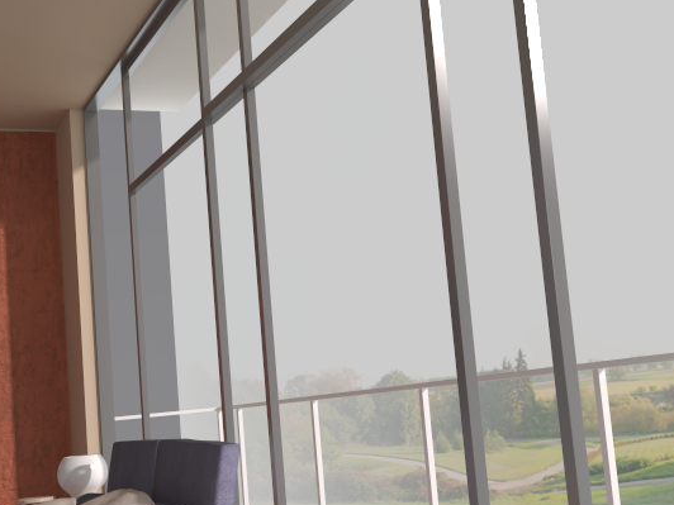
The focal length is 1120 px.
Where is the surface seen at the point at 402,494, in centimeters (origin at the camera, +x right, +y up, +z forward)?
(140, -514, 2393)

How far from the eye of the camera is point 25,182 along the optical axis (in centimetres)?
814

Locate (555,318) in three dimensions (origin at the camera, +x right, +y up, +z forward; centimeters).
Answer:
(53, -16, 267)

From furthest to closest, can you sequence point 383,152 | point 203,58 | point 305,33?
1. point 383,152
2. point 203,58
3. point 305,33

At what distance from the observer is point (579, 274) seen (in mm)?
23272

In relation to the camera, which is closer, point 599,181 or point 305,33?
point 305,33

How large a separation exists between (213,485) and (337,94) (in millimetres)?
22033

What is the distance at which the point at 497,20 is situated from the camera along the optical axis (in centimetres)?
2437

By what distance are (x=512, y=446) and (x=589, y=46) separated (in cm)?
869

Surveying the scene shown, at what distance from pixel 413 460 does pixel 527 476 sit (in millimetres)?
2460

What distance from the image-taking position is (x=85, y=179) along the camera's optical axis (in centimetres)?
771

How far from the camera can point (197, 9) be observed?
5273 millimetres

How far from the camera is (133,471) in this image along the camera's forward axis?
4.72m

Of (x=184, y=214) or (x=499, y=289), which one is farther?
(x=184, y=214)

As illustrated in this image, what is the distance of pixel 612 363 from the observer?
12.0 ft

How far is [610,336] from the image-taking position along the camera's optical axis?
23.0m

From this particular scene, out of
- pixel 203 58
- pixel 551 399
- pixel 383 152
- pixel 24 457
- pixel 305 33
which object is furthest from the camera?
pixel 383 152

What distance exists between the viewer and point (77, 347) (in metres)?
7.67

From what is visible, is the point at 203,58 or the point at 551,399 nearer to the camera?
the point at 203,58

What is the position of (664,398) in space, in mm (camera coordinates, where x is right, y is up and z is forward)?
(6694, -2989, 22508)

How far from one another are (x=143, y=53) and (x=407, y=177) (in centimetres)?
1834

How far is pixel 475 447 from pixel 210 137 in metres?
2.62

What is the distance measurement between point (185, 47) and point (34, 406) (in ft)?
9.32
